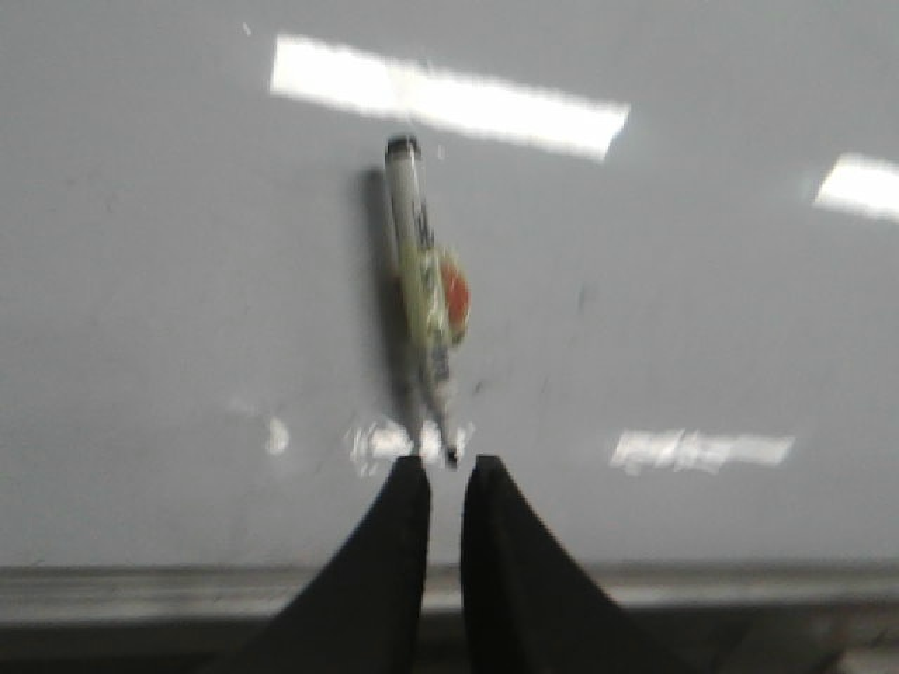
### How far would my fingertips travel in a straight line to get to the marker at <422, 301>?
A: 160 mm
B: 85 mm
A

